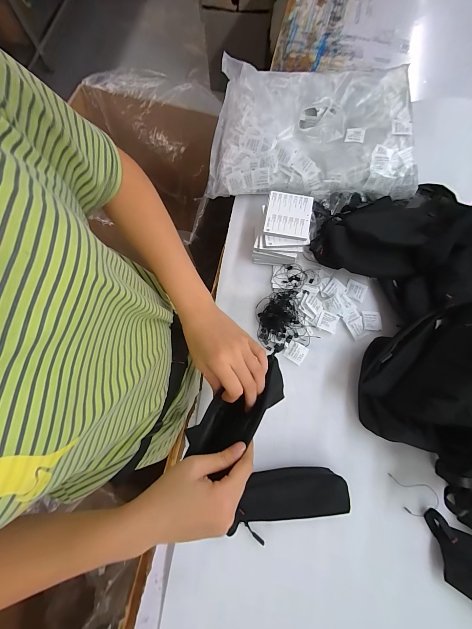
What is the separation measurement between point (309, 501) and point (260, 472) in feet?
0.301

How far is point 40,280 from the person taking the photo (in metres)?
0.177

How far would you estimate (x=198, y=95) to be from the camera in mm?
991

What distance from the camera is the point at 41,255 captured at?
0.582 ft

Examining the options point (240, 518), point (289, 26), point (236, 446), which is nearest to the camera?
point (236, 446)

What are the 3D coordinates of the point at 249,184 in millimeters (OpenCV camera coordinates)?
(32, -293, 610)

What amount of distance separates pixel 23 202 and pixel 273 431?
0.486 metres

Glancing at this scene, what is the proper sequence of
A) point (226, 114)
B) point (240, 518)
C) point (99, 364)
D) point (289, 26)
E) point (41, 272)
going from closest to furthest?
point (41, 272)
point (99, 364)
point (240, 518)
point (226, 114)
point (289, 26)

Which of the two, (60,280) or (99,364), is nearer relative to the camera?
(60,280)

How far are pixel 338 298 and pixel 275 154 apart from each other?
0.340 m

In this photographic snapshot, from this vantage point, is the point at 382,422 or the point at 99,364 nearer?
the point at 99,364

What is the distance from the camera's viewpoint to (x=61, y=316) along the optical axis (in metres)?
0.190

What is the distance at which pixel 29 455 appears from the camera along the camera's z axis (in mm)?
173

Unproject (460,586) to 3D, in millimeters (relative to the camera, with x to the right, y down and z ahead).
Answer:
(362, 439, 415)

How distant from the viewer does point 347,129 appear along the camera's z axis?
2.062 ft

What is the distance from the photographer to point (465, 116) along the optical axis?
2.566 feet

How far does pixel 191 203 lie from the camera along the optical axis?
3.996ft

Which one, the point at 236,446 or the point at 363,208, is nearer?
the point at 236,446

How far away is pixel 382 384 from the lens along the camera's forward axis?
0.465m

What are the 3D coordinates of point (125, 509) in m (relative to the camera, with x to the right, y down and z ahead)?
(-0.106, 0.188, 0.252)

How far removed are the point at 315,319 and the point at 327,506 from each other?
13.17 inches

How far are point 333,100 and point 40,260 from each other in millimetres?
748

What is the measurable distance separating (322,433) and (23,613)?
1.160m
